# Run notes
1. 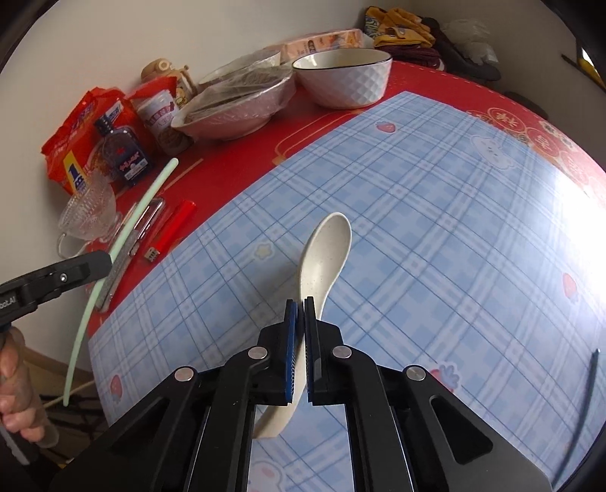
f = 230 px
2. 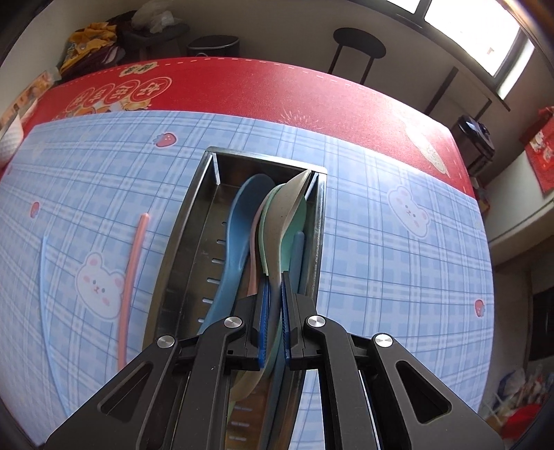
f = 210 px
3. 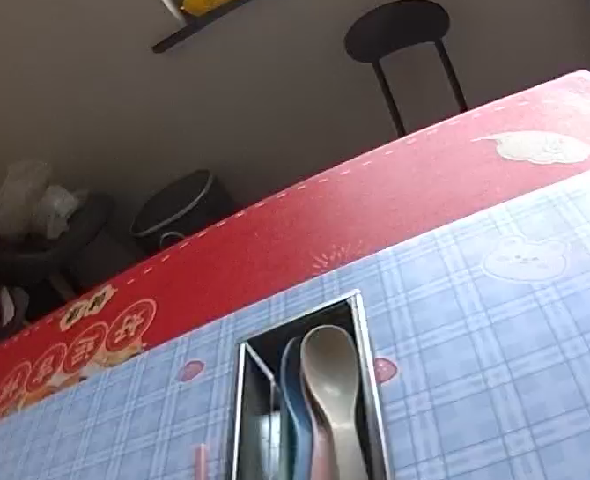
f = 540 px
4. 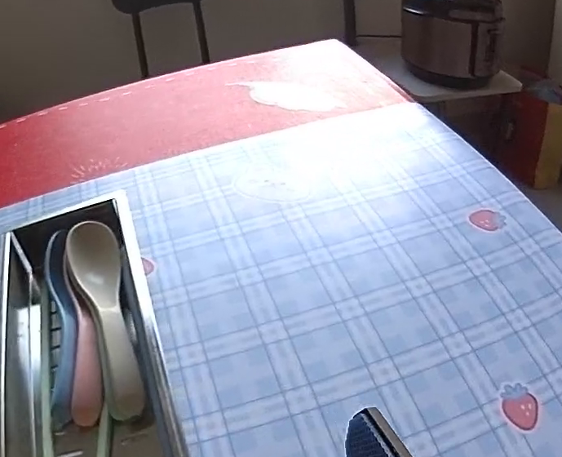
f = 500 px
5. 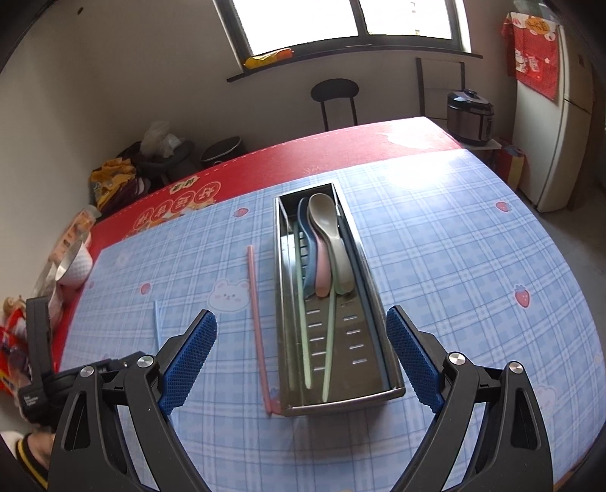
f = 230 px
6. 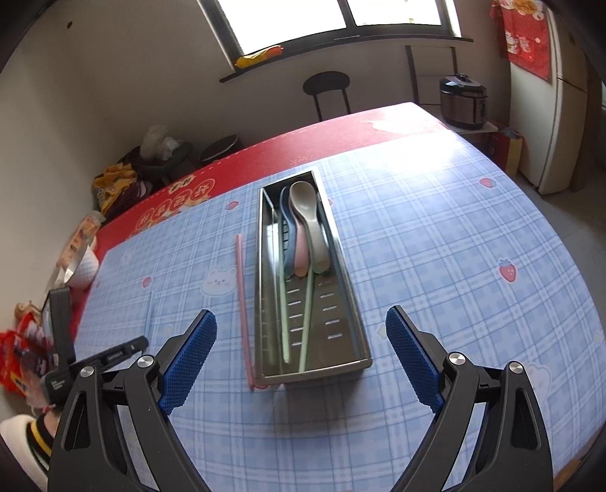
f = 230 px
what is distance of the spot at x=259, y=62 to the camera Roughly 89.1 cm.
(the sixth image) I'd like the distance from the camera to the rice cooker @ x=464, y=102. Roughly 73.6 cm.
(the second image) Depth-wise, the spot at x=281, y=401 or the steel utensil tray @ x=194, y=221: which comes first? The spot at x=281, y=401.
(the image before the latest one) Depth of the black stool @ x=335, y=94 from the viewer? Roughly 97.5 cm.
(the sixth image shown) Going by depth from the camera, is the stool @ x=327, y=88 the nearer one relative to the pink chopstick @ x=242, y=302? No.
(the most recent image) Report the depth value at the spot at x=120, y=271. Roughly 44.5 cm.
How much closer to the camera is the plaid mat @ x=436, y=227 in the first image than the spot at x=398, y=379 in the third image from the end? 11.2 cm.
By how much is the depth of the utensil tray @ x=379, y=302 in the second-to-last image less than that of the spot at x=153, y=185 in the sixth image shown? 81.5 cm.
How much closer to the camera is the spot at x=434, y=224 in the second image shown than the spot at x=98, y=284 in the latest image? 25.0 cm.
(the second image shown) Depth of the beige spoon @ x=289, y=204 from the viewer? Roughly 11.3 cm.
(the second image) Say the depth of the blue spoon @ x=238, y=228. Roughly 14.6 cm.
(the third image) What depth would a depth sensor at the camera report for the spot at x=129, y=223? Roughly 145.4 cm.
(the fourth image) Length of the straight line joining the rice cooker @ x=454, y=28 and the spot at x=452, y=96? Roughly 17.7 cm.
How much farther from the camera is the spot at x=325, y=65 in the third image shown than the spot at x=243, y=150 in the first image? 97.8 cm.
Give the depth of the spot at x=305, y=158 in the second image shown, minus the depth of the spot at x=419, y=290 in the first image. 7.7 cm.
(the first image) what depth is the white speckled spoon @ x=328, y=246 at Roughly 14.4 cm.
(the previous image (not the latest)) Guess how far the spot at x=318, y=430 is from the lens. Roughly 16.5 cm.
